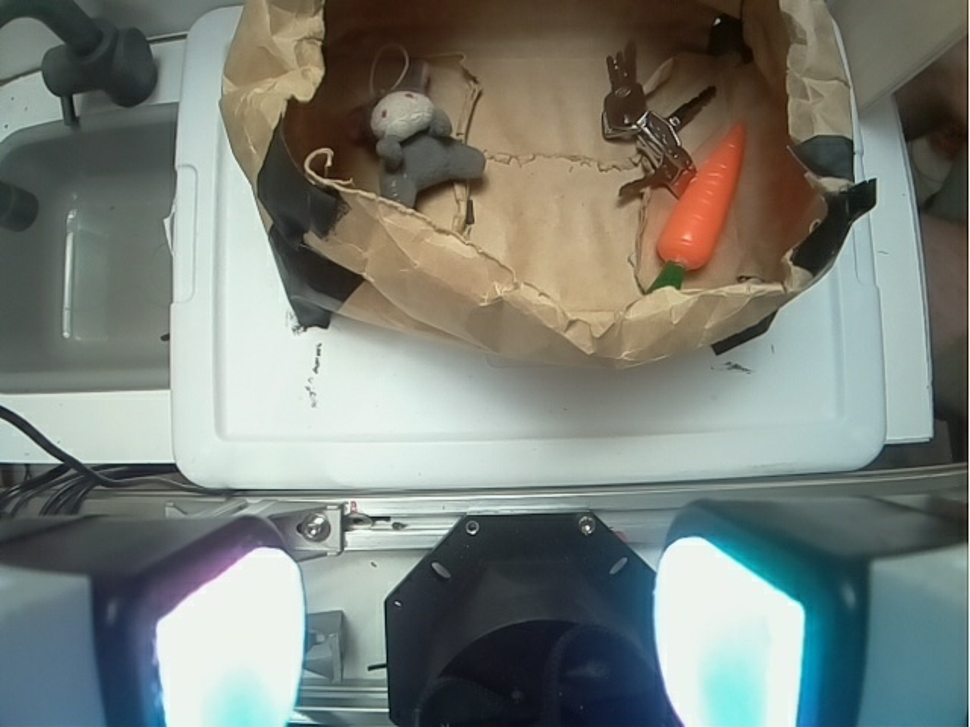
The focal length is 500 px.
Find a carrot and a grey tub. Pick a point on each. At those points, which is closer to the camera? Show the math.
Carrot: at (700, 194), depth ~ 26.5 cm
Grey tub: at (78, 287), depth ~ 34.4 cm
Compare the depths: 26.5 < 34.4
Closer: carrot
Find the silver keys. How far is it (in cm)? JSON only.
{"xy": [643, 121], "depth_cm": 27.9}
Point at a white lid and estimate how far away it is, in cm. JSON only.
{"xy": [532, 411], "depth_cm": 28.1}
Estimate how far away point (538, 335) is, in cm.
16.7
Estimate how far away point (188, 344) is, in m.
0.29
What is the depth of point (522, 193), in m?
0.29
